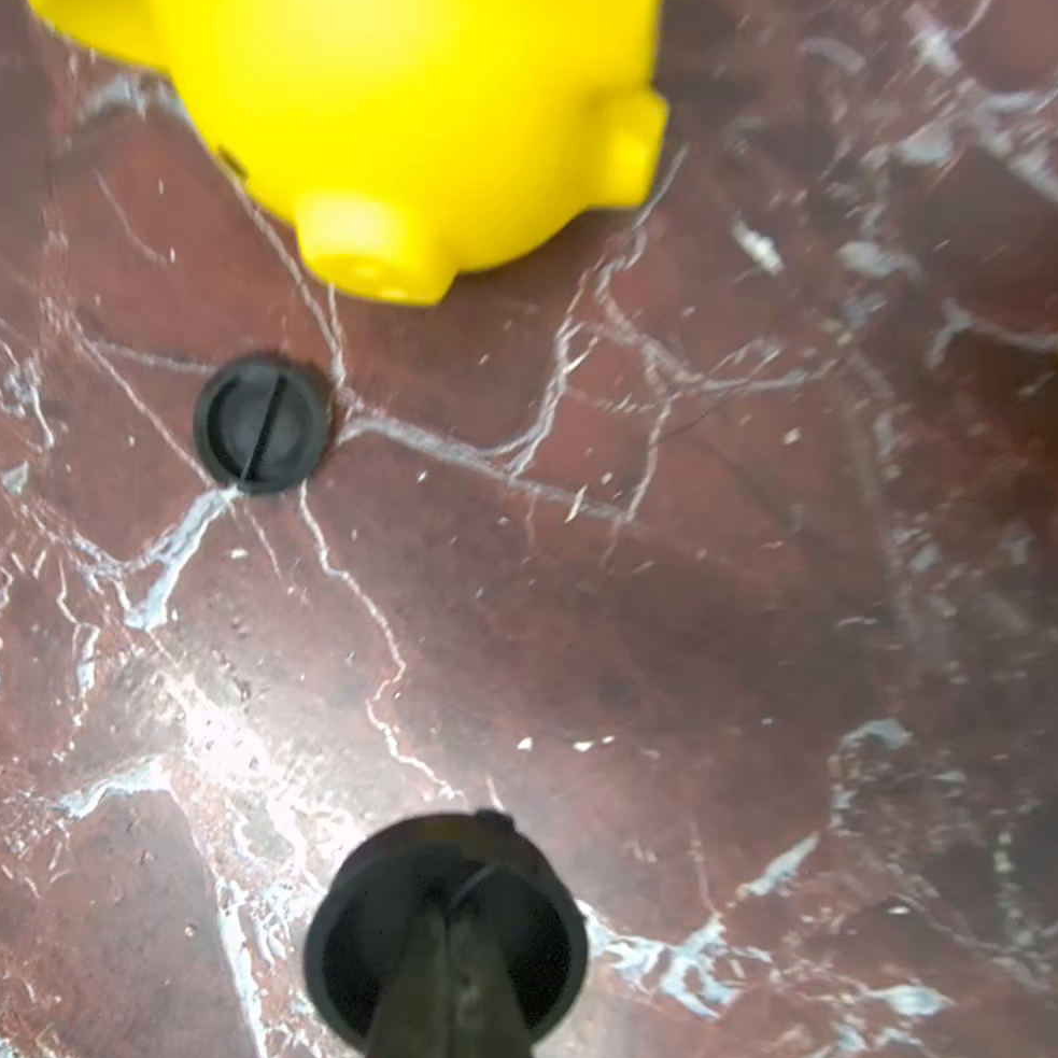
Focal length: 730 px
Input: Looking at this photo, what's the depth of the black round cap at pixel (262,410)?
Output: 19.2 cm.
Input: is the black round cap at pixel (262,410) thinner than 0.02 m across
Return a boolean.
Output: False
